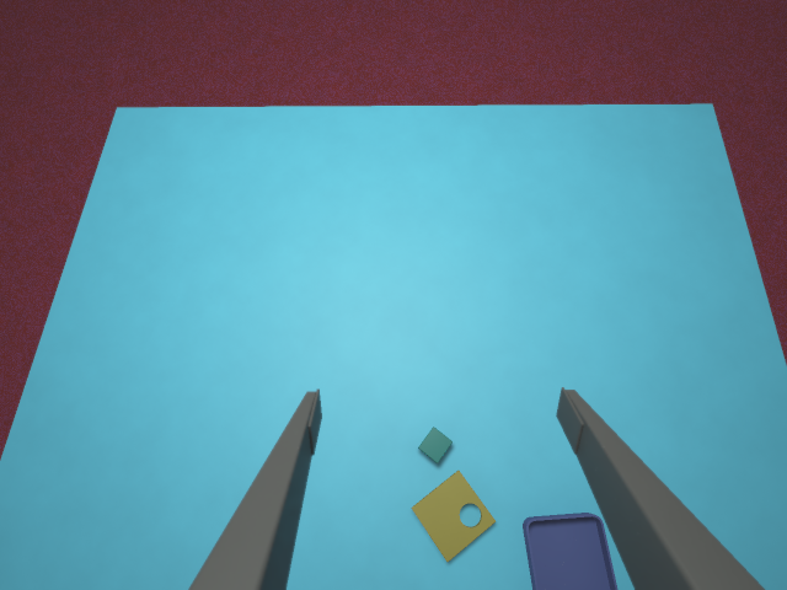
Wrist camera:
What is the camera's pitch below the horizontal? approx. 69°
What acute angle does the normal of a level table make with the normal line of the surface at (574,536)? approx. 0°
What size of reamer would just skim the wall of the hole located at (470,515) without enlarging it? approx. 2.4 centimetres
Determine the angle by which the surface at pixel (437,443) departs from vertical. approx. 90°
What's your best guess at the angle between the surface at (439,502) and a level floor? approx. 0°
